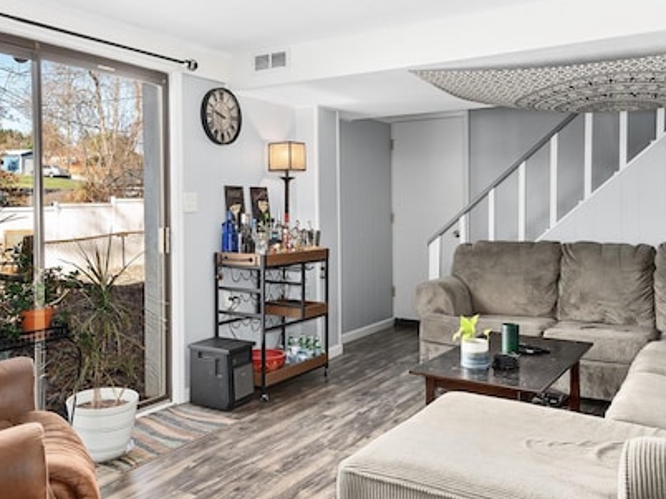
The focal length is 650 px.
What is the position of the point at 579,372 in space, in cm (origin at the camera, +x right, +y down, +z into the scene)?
(136, 68, 380)

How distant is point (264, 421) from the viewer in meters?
3.84

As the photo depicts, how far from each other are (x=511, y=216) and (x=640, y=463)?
4395 mm

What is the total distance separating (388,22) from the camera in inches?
150

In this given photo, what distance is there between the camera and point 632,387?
297cm

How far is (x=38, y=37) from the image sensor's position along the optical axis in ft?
10.7

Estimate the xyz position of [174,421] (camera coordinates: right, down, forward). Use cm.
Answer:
(-93, 101, 384)

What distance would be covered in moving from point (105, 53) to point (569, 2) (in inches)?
100

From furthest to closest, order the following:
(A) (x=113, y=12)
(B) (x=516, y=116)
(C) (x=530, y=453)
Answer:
1. (B) (x=516, y=116)
2. (A) (x=113, y=12)
3. (C) (x=530, y=453)

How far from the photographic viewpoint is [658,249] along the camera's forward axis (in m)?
4.65

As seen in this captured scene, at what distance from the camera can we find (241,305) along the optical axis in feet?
15.1

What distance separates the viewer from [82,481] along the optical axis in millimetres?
1912

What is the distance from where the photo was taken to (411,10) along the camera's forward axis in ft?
11.8

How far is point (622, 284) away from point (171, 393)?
10.1ft

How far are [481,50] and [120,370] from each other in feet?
8.80

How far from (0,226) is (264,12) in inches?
71.0

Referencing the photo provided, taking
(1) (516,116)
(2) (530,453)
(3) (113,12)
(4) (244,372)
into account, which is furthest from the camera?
(1) (516,116)

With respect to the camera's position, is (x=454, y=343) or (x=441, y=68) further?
(x=454, y=343)

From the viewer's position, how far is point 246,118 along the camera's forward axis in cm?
475

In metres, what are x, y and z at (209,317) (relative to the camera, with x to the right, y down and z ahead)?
(-0.85, 0.46, 4.44)

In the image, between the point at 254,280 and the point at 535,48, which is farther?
the point at 254,280

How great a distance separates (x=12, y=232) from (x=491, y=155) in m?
4.16

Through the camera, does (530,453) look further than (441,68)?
No
